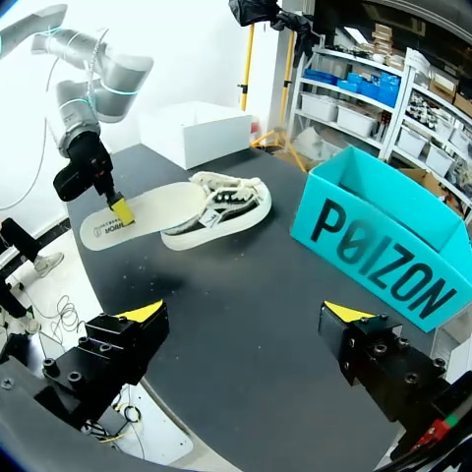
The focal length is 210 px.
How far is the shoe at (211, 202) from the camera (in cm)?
43.6
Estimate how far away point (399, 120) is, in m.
1.333
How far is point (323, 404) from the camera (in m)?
0.209
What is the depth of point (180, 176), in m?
0.580
